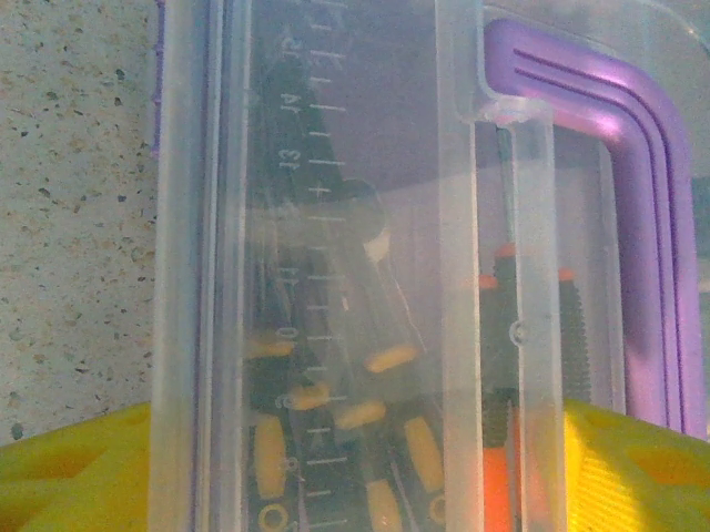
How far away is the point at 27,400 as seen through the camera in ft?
0.497

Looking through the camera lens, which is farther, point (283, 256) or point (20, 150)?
point (20, 150)

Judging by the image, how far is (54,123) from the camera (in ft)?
0.533

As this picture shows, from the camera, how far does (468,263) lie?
0.088m

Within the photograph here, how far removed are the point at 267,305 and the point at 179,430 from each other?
0.079 ft

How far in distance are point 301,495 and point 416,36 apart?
0.298ft

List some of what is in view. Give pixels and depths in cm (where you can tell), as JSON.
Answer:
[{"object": "shut clear lid", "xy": [333, 166]}, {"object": "purple handle", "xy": [649, 221], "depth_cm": 13.9}]

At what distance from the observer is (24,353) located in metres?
0.152

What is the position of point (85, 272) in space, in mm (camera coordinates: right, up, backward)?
(-103, -3, -164)

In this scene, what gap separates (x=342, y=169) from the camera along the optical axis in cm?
8.4

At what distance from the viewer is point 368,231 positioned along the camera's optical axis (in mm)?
84

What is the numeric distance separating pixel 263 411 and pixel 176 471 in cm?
1.6

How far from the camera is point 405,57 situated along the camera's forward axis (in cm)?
8.8

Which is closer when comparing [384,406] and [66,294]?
[384,406]

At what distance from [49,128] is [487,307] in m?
0.171

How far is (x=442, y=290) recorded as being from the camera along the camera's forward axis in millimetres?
86

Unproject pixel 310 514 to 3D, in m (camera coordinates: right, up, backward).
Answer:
(-0.008, -0.043, -0.073)
